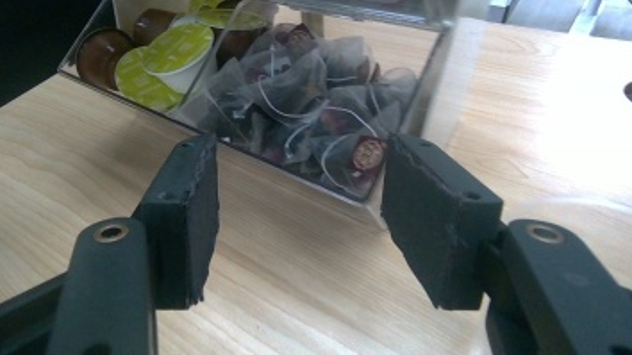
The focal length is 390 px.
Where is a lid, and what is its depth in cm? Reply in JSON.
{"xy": [179, 47], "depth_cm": 26.4}
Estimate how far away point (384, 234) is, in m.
0.247
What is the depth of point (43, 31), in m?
1.099
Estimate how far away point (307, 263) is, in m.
0.239
